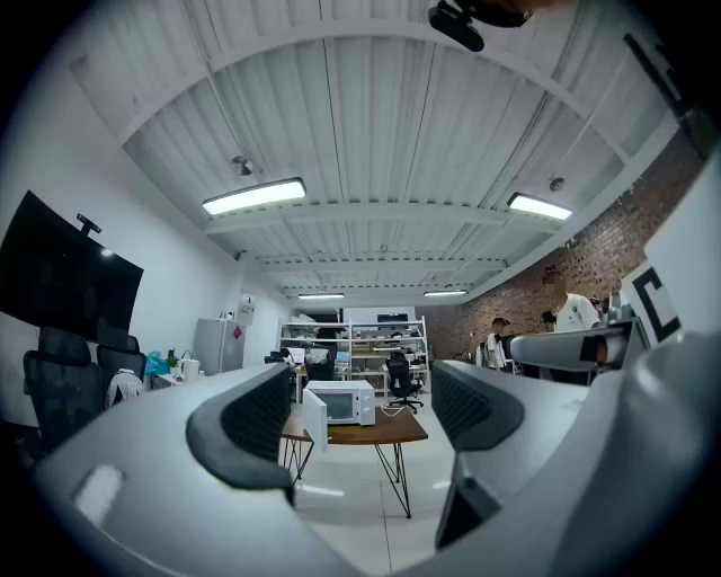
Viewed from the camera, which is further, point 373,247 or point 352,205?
point 373,247

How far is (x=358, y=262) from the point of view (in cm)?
382.6

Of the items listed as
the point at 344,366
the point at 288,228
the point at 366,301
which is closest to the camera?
the point at 288,228

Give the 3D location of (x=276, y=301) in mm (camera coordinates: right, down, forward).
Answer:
(-2503, 481, 4661)

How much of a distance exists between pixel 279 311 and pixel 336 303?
180.2 cm

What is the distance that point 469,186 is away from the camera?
1857mm

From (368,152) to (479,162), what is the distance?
4.325 ft

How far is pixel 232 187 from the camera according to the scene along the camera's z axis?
5.739ft

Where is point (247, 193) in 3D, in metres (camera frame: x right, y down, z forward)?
(-1.156, -0.930, 1.399)

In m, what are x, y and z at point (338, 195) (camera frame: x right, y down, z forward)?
(-0.314, -1.213, 2.123)

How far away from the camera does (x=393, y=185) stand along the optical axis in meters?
1.985

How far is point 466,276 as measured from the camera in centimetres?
458.7

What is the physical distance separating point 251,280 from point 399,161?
363.4 cm

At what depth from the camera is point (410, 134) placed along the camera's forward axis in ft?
4.423

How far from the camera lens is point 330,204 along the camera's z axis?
86.92 inches

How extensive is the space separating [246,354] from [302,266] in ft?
7.609

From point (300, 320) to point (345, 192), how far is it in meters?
4.597

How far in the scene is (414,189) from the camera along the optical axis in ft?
6.644

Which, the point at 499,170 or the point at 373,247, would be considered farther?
the point at 373,247

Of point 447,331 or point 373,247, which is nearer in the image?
point 373,247

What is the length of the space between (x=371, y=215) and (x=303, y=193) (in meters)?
0.963

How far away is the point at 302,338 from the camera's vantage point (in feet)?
15.672

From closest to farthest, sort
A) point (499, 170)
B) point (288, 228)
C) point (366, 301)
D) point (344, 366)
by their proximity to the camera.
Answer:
point (499, 170) → point (288, 228) → point (344, 366) → point (366, 301)
